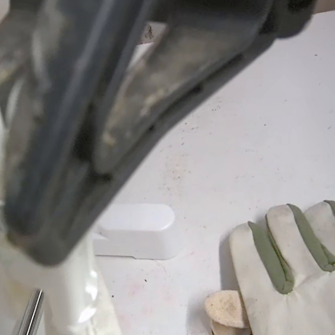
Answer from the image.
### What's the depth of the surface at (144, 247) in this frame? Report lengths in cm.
38.4 centimetres

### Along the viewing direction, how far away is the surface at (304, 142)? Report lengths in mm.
473 millimetres

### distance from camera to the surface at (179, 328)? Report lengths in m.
0.343 metres

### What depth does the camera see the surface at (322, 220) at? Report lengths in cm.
37.8 centimetres

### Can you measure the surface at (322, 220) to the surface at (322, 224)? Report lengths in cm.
0.4 centimetres

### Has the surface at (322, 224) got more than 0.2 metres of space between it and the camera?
yes

